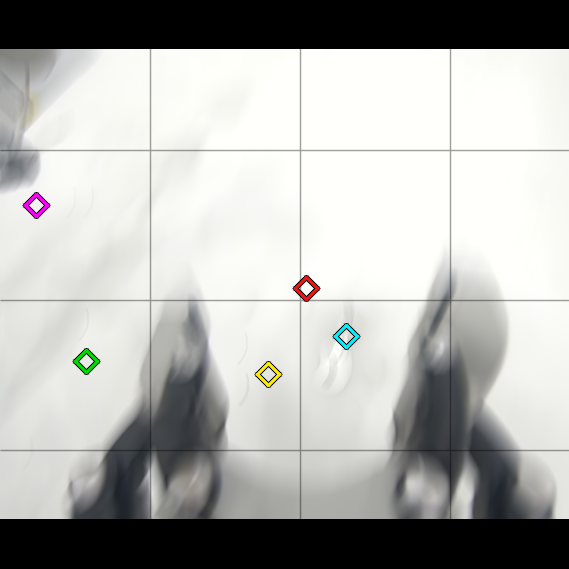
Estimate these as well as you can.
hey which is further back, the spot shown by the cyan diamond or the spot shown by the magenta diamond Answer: the spot shown by the magenta diamond
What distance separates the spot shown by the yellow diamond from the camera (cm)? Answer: roughly 19.8 cm
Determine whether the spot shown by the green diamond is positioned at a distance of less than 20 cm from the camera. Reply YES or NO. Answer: NO
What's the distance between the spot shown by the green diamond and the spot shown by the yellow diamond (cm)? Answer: roughly 14.3 cm
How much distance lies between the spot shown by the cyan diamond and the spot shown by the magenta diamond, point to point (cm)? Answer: roughly 35.2 cm
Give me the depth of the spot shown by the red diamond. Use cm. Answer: roughly 21.5 cm
